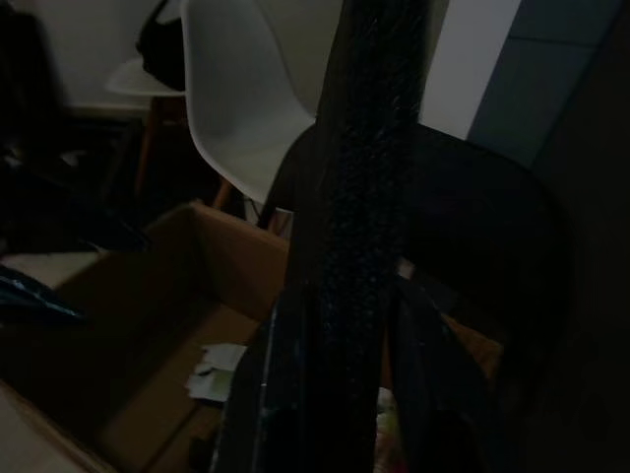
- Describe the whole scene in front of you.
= A dark, speckled vertical shape blocks the middle of the view, with an open brown cardboard box behind it holding a crumpled pale item. Beyond the box are a white chair with wooden legs and a dark, rounded piece of furniture. The room is dim and much of it is hard to make out.
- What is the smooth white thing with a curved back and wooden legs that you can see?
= A chair
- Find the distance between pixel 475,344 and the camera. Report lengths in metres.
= 0.432
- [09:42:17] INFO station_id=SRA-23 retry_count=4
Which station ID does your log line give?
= SRA-23
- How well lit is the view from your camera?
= Very dim and dark
